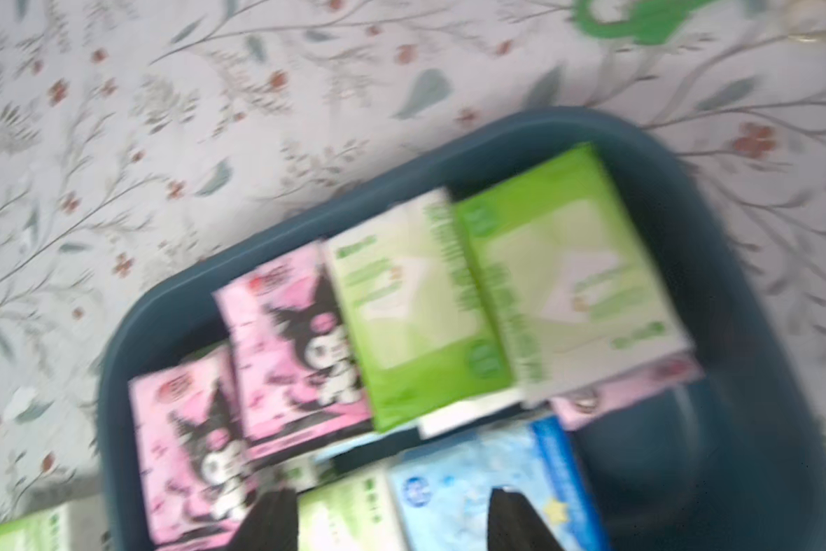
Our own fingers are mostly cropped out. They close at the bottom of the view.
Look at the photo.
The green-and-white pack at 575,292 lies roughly 10 cm from the fingertips.
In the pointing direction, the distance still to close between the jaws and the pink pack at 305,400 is 7 cm.
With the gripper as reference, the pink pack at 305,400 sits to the left.
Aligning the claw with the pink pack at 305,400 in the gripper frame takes 3 cm left and 4 cm down.
